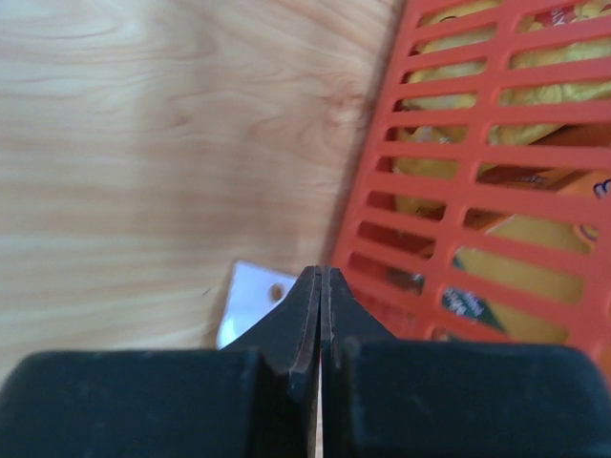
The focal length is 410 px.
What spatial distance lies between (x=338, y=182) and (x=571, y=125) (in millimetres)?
99

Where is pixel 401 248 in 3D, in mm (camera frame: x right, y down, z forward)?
(40, 8, 167)

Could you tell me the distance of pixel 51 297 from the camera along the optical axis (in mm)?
123

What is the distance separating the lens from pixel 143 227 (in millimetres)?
138

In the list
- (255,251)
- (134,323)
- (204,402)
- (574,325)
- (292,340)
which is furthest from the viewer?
(255,251)

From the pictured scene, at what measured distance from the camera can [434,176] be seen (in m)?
0.16

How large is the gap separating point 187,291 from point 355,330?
8.6 cm

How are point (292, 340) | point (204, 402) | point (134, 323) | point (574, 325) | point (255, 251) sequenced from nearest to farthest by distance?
point (204, 402) < point (292, 340) < point (574, 325) < point (134, 323) < point (255, 251)

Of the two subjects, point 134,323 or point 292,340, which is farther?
point 134,323

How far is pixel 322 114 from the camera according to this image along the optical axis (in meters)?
0.18

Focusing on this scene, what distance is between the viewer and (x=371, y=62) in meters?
0.20

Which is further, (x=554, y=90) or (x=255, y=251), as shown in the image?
(x=255, y=251)

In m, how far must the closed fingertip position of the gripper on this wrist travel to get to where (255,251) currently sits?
0.03

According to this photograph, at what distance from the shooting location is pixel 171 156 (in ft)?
0.46

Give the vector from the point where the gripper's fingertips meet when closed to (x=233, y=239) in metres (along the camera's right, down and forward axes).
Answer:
(-0.027, -0.013, 0.013)

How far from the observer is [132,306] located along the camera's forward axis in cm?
14.0

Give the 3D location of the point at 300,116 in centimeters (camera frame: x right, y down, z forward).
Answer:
(-0.2, -4.8, 17.4)

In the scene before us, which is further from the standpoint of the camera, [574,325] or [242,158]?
[242,158]

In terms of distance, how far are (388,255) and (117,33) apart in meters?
0.12

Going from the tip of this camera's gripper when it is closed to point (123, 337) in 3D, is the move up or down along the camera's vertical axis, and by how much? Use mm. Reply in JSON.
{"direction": "down", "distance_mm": 19}

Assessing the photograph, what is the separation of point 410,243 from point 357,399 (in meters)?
0.14

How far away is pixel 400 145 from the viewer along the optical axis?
0.17 metres

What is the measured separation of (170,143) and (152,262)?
4.1cm

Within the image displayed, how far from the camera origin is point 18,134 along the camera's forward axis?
11.0 cm

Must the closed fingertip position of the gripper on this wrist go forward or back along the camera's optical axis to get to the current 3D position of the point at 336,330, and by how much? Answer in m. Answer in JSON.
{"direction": "back", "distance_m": 0.063}

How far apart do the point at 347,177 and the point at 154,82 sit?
0.328 ft

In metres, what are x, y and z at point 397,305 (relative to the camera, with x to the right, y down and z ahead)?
(0.036, 0.030, 0.158)
